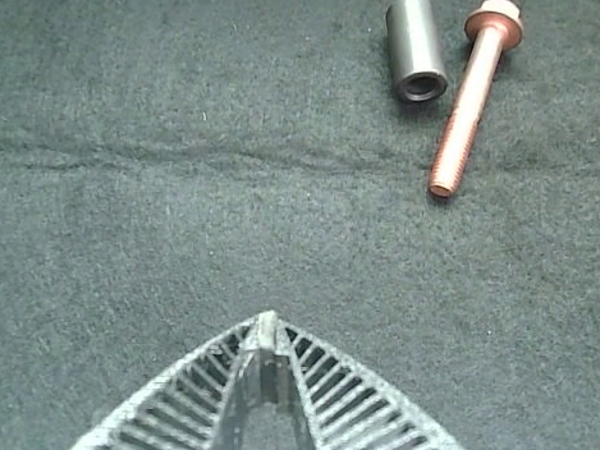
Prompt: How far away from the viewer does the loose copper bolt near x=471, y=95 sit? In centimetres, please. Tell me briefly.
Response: 20 centimetres.

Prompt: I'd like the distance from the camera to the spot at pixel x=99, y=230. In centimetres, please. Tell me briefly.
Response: Close to 19 centimetres.

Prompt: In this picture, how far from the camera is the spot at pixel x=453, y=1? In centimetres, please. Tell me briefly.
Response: I'd estimate 23 centimetres.

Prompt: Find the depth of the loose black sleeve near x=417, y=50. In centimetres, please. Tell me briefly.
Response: Approximately 20 centimetres.

